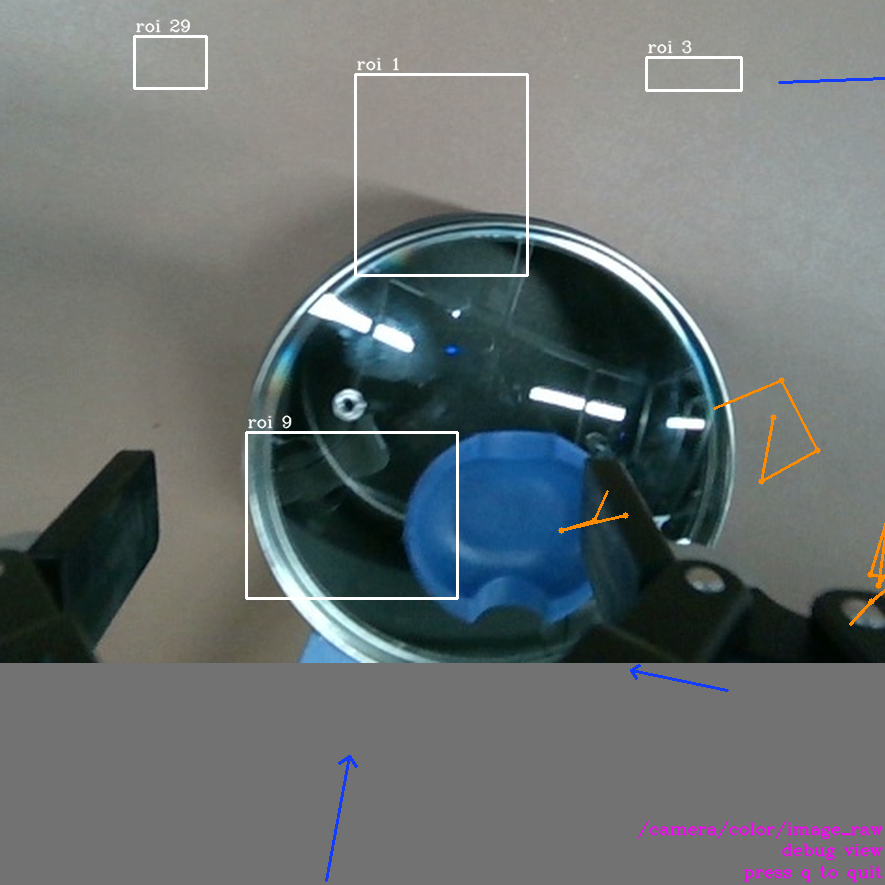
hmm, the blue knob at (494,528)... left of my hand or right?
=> Right.
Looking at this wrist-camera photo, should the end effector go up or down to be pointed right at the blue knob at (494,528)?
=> Down.
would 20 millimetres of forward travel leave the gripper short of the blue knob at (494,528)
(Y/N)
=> Y.
